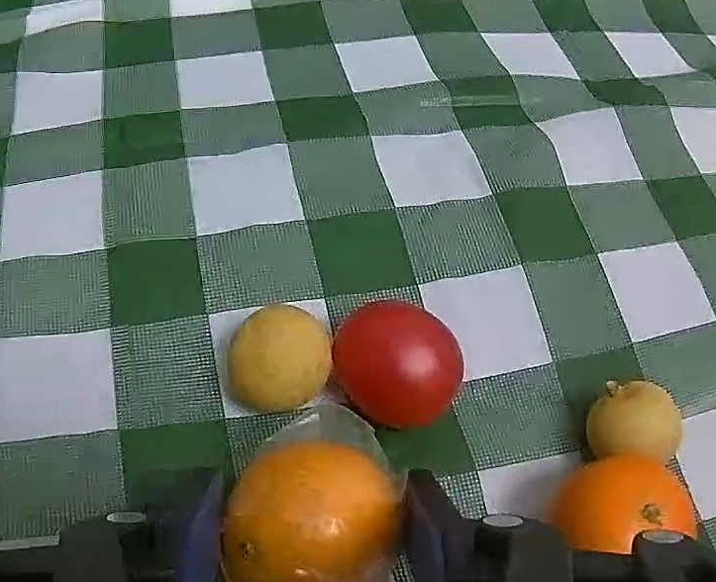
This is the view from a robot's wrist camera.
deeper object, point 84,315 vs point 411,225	point 411,225
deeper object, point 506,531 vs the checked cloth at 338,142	the checked cloth at 338,142
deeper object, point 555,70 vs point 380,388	point 555,70
